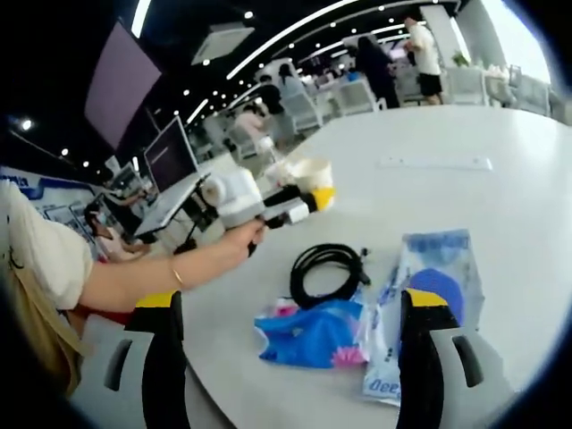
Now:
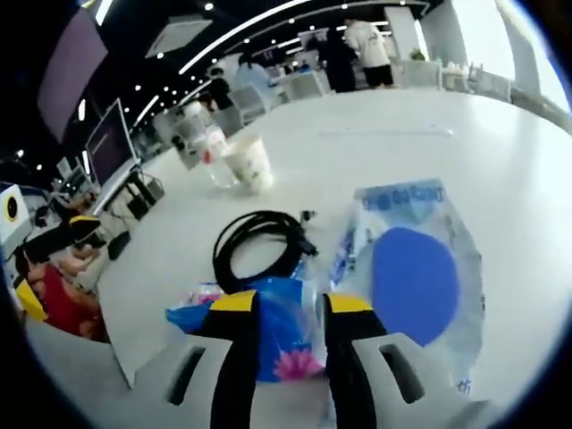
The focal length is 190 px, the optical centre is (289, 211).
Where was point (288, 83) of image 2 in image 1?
[337, 89]
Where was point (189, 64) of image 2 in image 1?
[236, 70]
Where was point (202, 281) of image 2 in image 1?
[279, 296]
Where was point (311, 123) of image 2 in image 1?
[367, 148]
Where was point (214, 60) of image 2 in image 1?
[260, 65]
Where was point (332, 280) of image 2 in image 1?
[378, 303]
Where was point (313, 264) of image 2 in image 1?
[366, 290]
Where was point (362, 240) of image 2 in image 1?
[403, 276]
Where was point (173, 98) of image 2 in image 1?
[223, 102]
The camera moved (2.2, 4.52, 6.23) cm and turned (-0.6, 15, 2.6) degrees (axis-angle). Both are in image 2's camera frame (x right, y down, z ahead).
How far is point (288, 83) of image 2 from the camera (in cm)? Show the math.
In image 1: (337, 89)
Lens distortion: too large to triangulate
Estimated depth ~ 190.6 cm
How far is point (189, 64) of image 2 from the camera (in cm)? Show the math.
In image 1: (236, 70)
Lens distortion: too large to triangulate
Estimated depth ~ 312.0 cm
